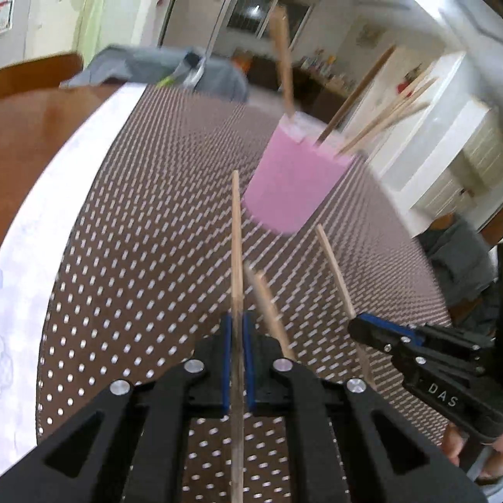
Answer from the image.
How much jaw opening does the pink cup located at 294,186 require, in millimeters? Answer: Approx. 77 mm.
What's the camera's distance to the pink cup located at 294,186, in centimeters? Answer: Approx. 21.2 cm.
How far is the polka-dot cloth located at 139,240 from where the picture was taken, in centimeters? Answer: Approx. 21.5 cm.
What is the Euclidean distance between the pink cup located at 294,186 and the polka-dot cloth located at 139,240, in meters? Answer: Approx. 0.155 m.
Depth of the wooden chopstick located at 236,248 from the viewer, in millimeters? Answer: Approx. 160 mm.
